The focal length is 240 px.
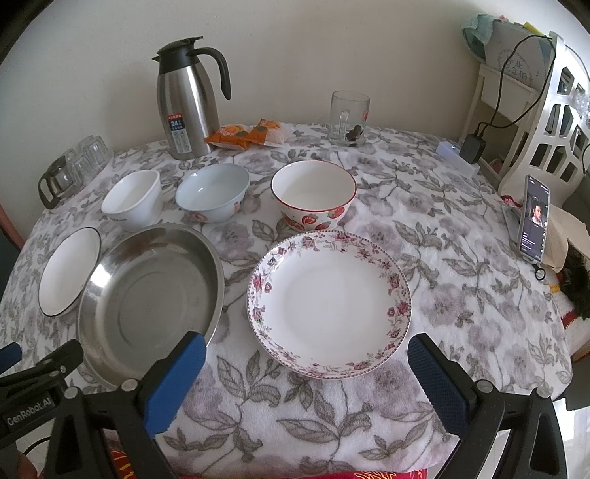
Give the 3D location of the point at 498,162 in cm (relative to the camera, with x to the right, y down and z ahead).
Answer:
(63.4, -26.7, 54.1)

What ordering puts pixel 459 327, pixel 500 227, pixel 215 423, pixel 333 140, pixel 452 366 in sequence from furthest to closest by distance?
pixel 333 140 → pixel 500 227 → pixel 459 327 → pixel 215 423 → pixel 452 366

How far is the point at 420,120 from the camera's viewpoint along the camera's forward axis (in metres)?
0.59

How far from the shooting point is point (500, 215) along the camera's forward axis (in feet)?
1.23

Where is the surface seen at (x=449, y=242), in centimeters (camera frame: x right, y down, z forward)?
(24.1, 0.0, 32.6)

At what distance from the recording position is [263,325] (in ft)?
0.80

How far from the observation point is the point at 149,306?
27.0cm

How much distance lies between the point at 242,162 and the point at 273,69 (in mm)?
285

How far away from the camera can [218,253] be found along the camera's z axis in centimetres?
32.4

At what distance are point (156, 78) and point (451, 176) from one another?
0.78 m

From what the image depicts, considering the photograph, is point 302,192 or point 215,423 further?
point 302,192

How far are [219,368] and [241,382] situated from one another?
0.03 m

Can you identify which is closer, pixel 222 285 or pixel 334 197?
pixel 222 285

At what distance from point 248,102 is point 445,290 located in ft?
2.02

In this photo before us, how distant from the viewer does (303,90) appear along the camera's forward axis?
0.55m

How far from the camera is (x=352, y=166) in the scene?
45.1cm

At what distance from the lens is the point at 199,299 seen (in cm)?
27.7

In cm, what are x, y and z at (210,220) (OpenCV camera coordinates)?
(-11.8, -2.8, 32.5)

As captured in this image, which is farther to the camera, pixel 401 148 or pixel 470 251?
pixel 401 148

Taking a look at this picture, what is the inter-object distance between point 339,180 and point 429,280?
0.19m

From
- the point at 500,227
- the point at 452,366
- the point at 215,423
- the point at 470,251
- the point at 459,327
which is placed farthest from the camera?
the point at 500,227

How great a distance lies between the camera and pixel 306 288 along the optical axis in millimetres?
286

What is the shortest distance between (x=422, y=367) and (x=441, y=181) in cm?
46.2
